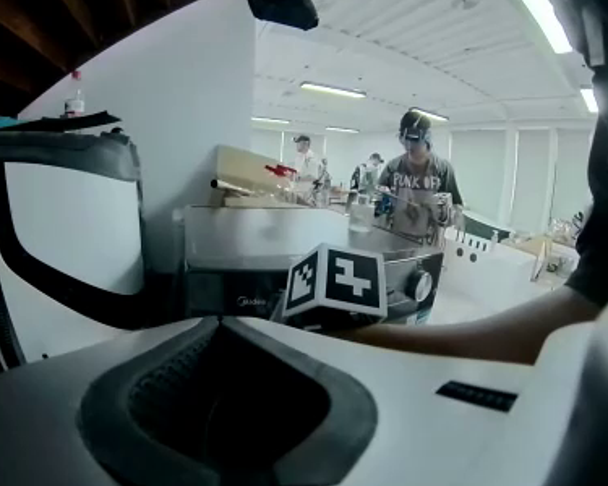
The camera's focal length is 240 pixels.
Comparing the point at x=89, y=94 with the point at x=211, y=13, the object at greater depth is the point at x=211, y=13.
From the camera's viewpoint, the closer of the point at x=132, y=12 and the point at x=192, y=38 is the point at x=132, y=12.
The estimated distance from the point at x=44, y=101 to the point at x=192, y=38 is 1148 mm.
Going straight from the point at x=242, y=127 to the point at x=132, y=12 covers 1100 mm.
The point at x=242, y=127 appears at a camera distance of 1641 mm.
The range from the camera to the point at x=237, y=47 is 1386 mm.
